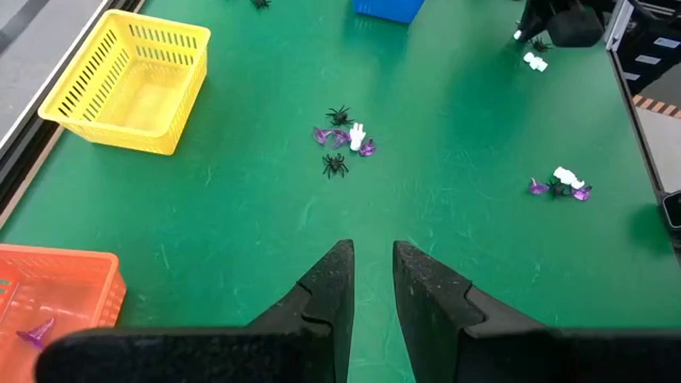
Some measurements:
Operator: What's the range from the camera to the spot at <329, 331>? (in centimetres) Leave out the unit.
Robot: 5.4
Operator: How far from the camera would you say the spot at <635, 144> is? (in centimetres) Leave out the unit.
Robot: 48.4
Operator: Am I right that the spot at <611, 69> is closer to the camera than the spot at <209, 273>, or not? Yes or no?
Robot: No
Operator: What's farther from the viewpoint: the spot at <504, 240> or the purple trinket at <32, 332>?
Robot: spot at <504, 240>
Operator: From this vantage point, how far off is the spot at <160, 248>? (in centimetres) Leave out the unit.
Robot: 32.7
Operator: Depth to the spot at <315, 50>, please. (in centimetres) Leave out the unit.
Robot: 47.1
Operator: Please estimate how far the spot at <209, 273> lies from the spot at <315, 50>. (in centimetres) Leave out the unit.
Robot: 32.2
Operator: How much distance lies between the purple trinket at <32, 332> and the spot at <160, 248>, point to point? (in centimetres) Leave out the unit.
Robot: 11.1
